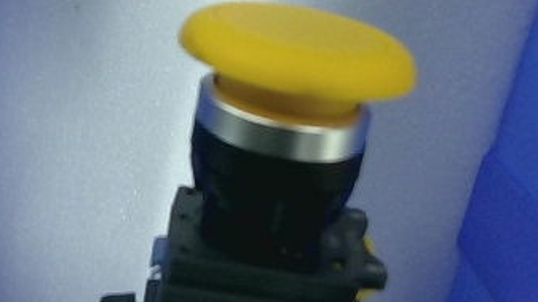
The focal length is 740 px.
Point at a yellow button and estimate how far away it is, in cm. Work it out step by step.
Pixel: (289, 63)
Edge pixels: (187, 49), (413, 80)
Apparent span = sqrt((413 - 187)^2 + (80 - 49)^2) = 228 px
Real span ≈ 4.2 cm
Depth = focal length * real span / apparent span = 740 * 4.2 / 228 = 13.6 cm
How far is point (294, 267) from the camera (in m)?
0.135
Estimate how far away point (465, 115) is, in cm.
24.1
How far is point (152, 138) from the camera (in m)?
0.253
